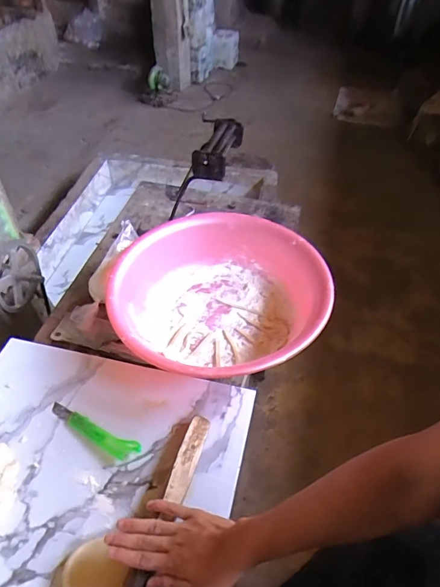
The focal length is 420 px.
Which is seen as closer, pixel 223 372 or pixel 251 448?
pixel 223 372

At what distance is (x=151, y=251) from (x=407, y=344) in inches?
57.70

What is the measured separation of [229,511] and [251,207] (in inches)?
32.36

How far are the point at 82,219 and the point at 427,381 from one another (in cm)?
195.2

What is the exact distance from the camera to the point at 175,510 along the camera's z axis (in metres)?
0.582

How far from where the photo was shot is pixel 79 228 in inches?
94.49

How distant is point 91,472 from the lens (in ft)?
2.171

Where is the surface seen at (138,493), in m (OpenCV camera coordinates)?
(-0.125, 0.306, 0.640)

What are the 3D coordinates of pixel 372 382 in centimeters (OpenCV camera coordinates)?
(66.6, 39.0, 182.8)

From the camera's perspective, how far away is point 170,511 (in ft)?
1.906

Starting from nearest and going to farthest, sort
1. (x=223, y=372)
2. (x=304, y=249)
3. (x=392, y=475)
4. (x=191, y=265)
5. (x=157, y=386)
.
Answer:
(x=392, y=475) < (x=223, y=372) < (x=157, y=386) < (x=304, y=249) < (x=191, y=265)

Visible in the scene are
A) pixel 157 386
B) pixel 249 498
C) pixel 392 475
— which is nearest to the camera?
pixel 392 475

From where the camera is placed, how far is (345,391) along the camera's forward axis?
1.789m

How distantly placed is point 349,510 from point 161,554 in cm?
26.2

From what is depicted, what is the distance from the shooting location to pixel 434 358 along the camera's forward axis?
6.175 feet

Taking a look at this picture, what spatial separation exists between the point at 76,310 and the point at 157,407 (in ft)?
0.944

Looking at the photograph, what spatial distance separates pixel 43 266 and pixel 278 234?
1558mm

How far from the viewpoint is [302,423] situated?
1.665 m

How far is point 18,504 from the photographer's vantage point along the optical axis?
0.631 meters

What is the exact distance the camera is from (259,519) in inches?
19.75

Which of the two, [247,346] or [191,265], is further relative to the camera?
[191,265]

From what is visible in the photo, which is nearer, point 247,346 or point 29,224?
point 247,346

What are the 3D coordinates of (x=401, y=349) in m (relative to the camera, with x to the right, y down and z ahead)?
(0.832, 0.259, 1.926)
